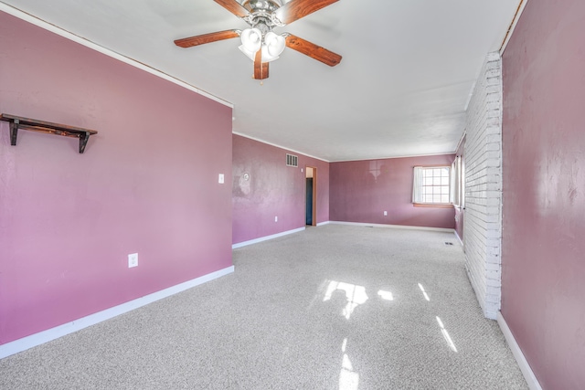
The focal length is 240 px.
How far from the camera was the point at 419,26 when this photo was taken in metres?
1.63

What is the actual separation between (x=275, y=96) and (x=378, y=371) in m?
2.72

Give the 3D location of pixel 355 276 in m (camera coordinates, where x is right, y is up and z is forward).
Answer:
(0.81, -1.05, 3.04)

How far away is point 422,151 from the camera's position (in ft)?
20.7

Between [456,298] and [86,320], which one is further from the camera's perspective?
[456,298]

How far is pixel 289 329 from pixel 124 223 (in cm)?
169

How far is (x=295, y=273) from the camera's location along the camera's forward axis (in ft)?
10.4

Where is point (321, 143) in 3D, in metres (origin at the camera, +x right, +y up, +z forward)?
(0.66, 1.18, 5.45)

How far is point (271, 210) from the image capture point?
562 cm

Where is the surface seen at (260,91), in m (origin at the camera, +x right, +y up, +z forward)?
(-0.36, 1.17, 2.68)

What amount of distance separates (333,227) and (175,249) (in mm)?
5390

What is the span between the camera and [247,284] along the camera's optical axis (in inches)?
109

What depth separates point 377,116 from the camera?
3506 millimetres

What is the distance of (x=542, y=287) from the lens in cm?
121

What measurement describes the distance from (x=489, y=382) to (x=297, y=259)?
8.84 ft

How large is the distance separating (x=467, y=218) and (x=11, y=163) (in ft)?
14.8

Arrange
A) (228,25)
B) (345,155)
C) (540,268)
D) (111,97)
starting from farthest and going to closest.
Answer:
(345,155) → (111,97) → (228,25) → (540,268)

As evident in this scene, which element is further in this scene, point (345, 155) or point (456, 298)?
point (345, 155)

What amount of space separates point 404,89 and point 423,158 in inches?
196

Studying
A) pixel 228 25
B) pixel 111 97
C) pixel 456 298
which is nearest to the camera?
pixel 228 25

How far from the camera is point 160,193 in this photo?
2.37 metres

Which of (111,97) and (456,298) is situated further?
(456,298)

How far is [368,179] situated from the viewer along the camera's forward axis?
7676mm
